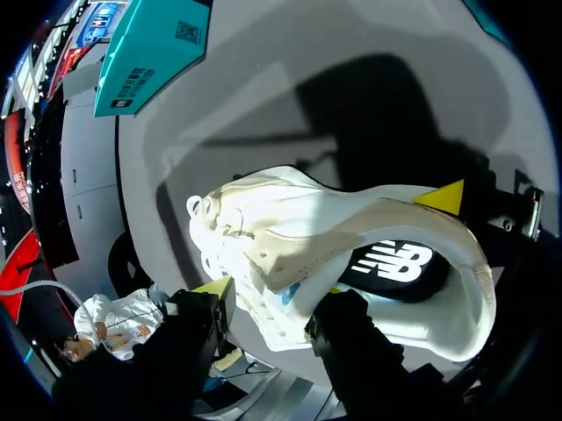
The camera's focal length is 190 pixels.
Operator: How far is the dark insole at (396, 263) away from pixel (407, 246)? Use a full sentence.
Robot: Between the dark insole at (396, 263) and pixel (407, 246), the distance is 14 millimeters.
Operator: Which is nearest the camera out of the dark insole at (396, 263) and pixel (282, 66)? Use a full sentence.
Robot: Of the dark insole at (396, 263) and pixel (282, 66), the lower depth value goes to the dark insole at (396, 263).
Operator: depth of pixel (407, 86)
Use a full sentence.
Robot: The depth at pixel (407, 86) is 101 millimeters.
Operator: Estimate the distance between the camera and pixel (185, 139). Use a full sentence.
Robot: Pixel (185, 139) is at a depth of 261 millimeters.
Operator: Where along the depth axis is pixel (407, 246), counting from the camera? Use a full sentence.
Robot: Pixel (407, 246) lies at roughly 105 millimeters from the camera.
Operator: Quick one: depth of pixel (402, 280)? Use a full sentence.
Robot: Pixel (402, 280) is at a depth of 106 millimeters.
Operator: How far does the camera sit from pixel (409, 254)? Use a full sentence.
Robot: From the viewpoint of this photo, pixel (409, 254) is 103 millimeters away.
